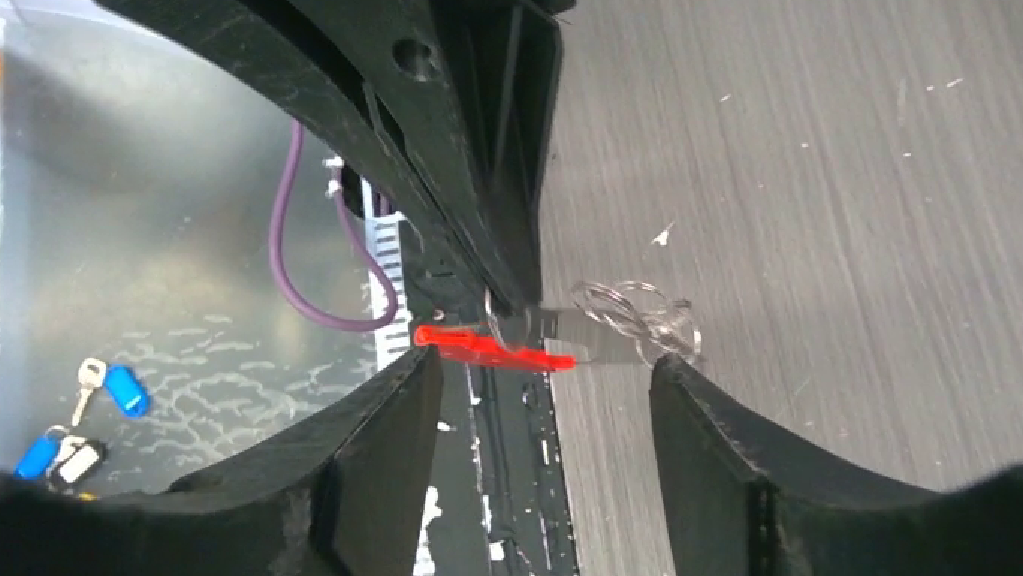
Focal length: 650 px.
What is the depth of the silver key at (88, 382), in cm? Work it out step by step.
Actual size ~ 5.5 cm
Edges: (77, 426), (95, 358)
Size in pixels = sqrt((95 - 77)**2 + (426 - 358)**2) = 70 px
Distance from the camera = focal length * actual size / size in pixels = 650 * 5.5 / 70 = 51.1 cm
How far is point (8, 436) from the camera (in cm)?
52.4
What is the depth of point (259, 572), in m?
0.06
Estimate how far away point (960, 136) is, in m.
0.47
